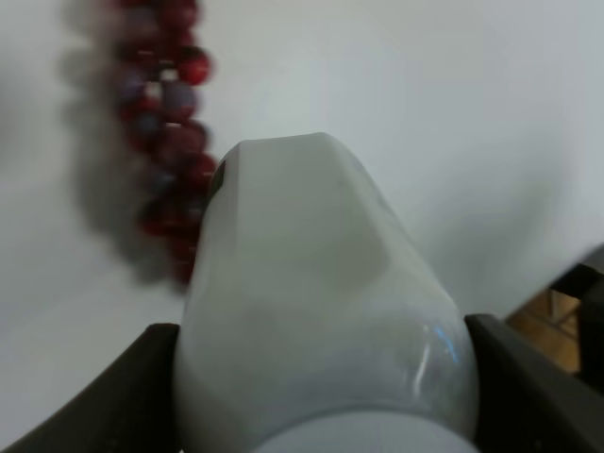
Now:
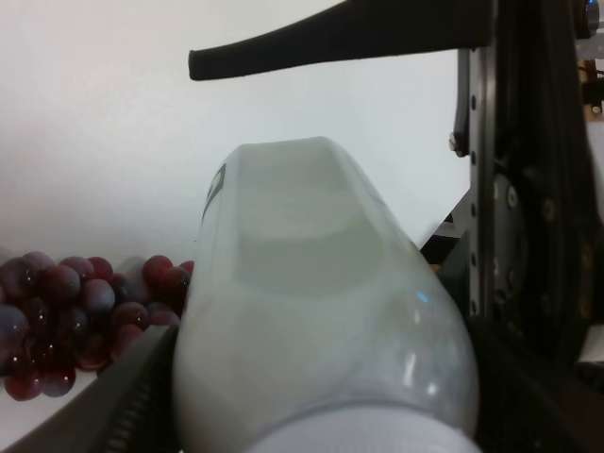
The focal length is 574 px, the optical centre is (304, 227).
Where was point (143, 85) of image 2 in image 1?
[364, 46]
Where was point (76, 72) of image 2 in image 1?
[313, 23]
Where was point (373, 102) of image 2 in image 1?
[563, 105]
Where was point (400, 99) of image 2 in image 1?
[590, 108]
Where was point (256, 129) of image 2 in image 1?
[449, 109]
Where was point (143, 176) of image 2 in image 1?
[342, 133]
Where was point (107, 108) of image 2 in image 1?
[329, 62]
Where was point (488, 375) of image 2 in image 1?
on the gripper
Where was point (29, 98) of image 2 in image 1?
[270, 40]
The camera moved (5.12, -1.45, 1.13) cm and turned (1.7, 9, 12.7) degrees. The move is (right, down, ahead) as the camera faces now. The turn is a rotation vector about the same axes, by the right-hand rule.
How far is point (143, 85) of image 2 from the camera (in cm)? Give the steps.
In image 1: (364, 46)
Lens distortion: small
With the camera's turn undone = (364, 46) rotated by (-1.7, -9, -12.7) degrees = (235, 65)
Shift in x = 235 − 143 = 92 px
Pixels from centre = 235 − 304 = -69 px
Depth = (focal length × move right − pixels from centre × move ahead) ÷ shift = (574 × 5.12 − (-69) × 1.13) ÷ 92 = (2938.88 − (-77.97)) ÷ 92 = 3016.85 ÷ 92 = 32.8 cm
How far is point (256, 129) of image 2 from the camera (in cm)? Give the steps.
In image 1: (449, 109)
Lens distortion: small
With the camera's turn undone = (449, 109) rotated by (-1.7, -9, -12.7) degrees = (330, 111)
Shift in x = 330 − 256 = 74 px
Pixels from centre = 330 − 304 = 26 px
Depth = (focal length × move right − pixels from centre × move ahead) ÷ shift = (574 × 5.12 − 26 × 1.13) ÷ 74 = (2938.88 − 29.38) ÷ 74 = 2909.5 ÷ 74 = 39.3 cm
